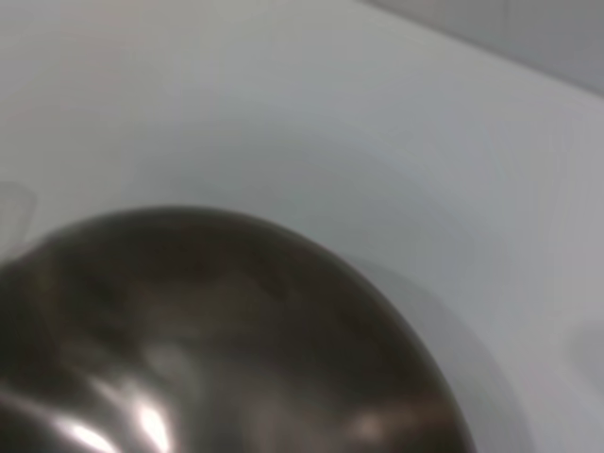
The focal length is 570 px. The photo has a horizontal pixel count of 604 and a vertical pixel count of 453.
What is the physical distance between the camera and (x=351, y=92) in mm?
369

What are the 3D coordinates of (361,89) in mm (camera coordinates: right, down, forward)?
(35, -90, 371)

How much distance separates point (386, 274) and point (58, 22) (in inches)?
11.03

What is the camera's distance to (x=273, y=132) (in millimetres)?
355

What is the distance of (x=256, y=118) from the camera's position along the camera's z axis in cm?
36.0

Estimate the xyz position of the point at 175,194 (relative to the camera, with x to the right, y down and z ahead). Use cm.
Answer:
(-7.8, -1.9, 33.6)

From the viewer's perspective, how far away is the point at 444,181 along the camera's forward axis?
0.344 metres

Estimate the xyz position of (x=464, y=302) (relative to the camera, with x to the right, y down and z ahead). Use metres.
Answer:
(0.085, 0.041, 0.313)

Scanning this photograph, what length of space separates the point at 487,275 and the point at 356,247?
7.4 centimetres

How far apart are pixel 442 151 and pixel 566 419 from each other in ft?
0.537

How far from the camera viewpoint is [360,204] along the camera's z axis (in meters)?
0.337

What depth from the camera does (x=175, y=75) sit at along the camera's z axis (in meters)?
0.373

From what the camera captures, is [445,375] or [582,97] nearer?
[445,375]

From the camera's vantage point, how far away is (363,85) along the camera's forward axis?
0.372 meters

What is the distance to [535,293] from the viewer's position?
31.5cm

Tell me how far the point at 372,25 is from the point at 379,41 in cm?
1.5

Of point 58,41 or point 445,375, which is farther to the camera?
point 58,41

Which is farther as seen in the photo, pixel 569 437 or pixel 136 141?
pixel 136 141

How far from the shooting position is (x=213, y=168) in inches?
13.54

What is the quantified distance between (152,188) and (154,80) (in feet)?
0.261

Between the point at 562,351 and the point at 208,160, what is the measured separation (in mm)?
225
